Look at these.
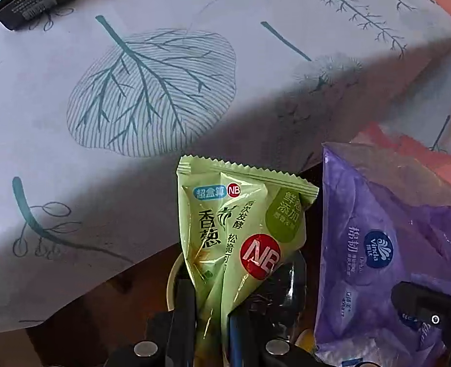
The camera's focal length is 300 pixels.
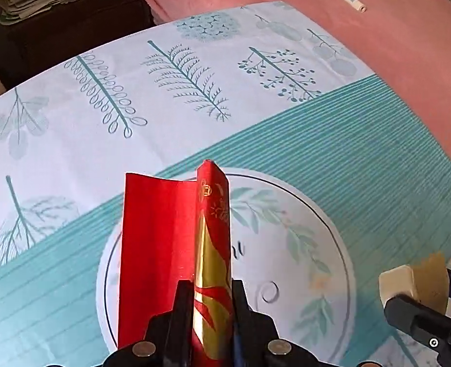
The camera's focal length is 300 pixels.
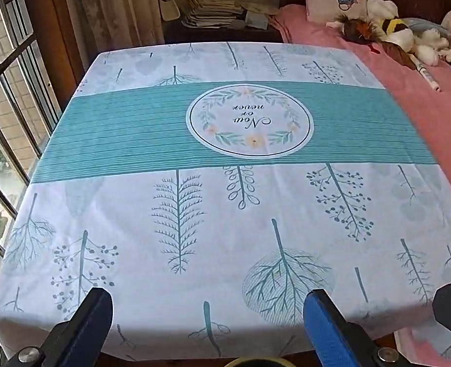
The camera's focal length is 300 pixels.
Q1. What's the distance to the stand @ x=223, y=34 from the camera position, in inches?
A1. Around 49.5 inches.

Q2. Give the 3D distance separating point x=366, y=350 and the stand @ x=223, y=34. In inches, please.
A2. Roughly 54.9 inches.

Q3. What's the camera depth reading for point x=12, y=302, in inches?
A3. The camera is 10.4 inches from point x=12, y=302.

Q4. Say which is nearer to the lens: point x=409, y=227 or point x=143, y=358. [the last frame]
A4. point x=143, y=358

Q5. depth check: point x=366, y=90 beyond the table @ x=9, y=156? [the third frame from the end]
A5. Yep

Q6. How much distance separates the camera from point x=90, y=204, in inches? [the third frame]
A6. Roughly 14.2 inches from the viewpoint.

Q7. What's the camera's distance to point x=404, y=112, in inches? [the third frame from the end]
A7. 12.3 inches.

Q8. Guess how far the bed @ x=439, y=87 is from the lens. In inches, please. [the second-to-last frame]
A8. It's about 25.1 inches away.

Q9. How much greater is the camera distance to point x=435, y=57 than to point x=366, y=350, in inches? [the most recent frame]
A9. 39.6 inches farther.

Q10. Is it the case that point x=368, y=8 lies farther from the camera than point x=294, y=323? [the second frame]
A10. Yep

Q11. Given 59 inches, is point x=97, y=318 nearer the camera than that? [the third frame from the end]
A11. Yep

